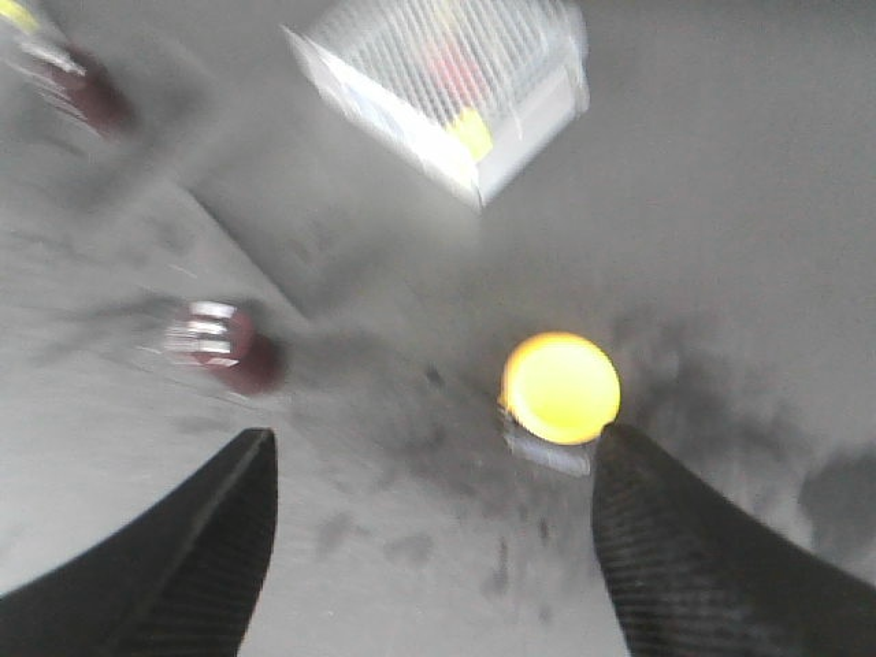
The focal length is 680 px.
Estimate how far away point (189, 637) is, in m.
0.08
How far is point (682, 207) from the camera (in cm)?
33.1
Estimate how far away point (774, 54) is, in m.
0.35
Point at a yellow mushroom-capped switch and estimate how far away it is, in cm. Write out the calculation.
Location: (561, 383)
Endpoints: (523, 425), (599, 349)
Size in the image = sqrt((599 - 523)**2 + (425 - 349)**2) = 107 px
True size ~ 3.7 cm
Distance from the camera = focal length * true size / size in the image = 680 * 3.7 / 107 = 23.5 cm
